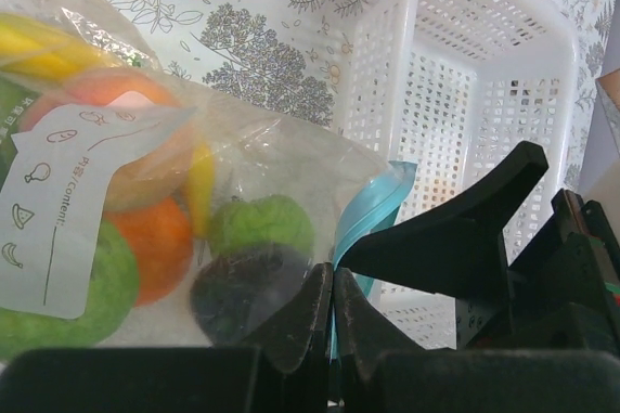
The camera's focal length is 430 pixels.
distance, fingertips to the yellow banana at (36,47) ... 21 centimetres.
